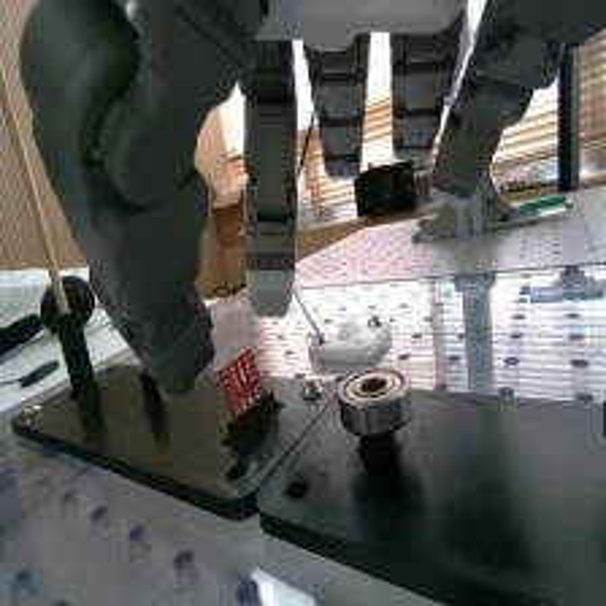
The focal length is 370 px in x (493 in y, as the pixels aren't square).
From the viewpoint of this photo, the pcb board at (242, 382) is 15.2 cm away.
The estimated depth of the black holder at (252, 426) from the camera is 14.8 cm.
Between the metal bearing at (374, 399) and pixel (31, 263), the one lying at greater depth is pixel (31, 263).
